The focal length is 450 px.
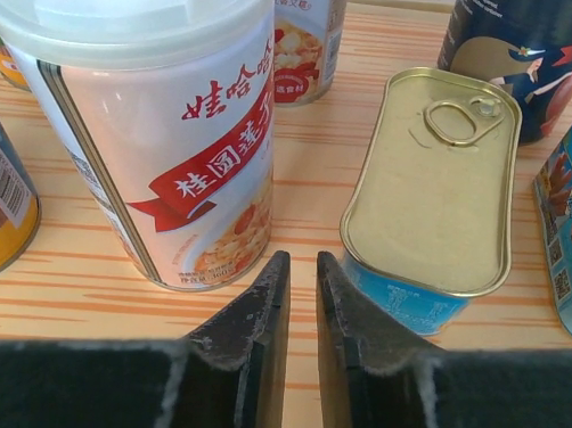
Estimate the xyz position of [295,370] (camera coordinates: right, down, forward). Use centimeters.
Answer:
(0.4, 5.8, 16.5)

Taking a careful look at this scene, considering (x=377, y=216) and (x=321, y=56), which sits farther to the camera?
(x=321, y=56)

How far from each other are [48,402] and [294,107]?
0.753 ft

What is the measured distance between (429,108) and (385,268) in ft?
0.246

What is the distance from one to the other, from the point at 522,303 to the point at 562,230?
3.5 centimetres

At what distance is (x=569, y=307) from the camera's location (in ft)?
0.550

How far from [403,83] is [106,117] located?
0.418 ft

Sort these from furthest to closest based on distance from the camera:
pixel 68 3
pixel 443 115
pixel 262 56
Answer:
pixel 443 115 > pixel 262 56 > pixel 68 3

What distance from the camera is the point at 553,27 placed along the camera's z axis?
18.1cm

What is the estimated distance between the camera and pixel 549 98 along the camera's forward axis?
8.22 inches

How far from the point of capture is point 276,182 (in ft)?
0.714

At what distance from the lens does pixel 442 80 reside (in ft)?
0.597

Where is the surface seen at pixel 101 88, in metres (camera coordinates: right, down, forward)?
(-0.038, -0.026, 0.093)

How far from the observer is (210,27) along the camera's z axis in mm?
90

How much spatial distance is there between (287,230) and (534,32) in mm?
138

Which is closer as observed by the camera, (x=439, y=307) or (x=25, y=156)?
(x=439, y=307)

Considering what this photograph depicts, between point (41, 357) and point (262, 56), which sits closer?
point (41, 357)

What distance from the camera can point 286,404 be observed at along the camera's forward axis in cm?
15.7

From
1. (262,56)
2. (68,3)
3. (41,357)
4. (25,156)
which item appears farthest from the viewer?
(25,156)

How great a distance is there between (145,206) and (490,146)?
0.127 m

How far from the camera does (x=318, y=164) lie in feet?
0.737

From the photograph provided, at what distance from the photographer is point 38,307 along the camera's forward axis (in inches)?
6.94

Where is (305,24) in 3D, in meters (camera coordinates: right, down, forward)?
(0.010, -0.090, 0.210)
